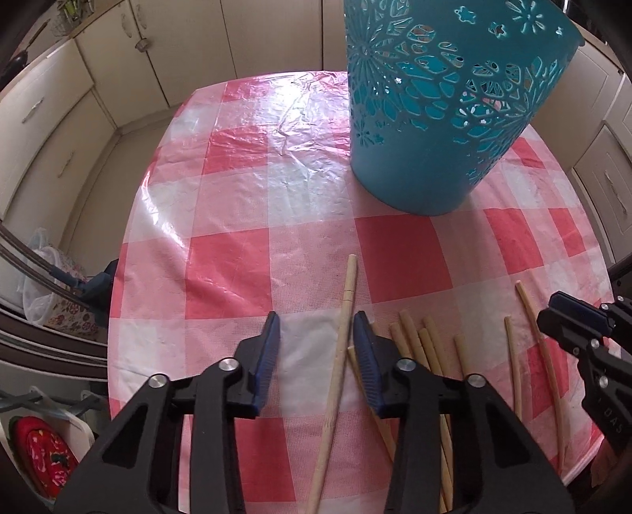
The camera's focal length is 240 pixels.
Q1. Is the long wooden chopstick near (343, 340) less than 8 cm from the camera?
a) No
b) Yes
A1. a

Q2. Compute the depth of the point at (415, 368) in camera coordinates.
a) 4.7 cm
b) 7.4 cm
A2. b

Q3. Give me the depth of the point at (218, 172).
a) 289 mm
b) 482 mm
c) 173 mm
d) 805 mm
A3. c

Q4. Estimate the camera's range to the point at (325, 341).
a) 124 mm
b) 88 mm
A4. a

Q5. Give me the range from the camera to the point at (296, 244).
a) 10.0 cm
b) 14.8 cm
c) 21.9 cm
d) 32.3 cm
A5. b

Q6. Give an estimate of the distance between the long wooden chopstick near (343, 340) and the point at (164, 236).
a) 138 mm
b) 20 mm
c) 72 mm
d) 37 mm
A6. a

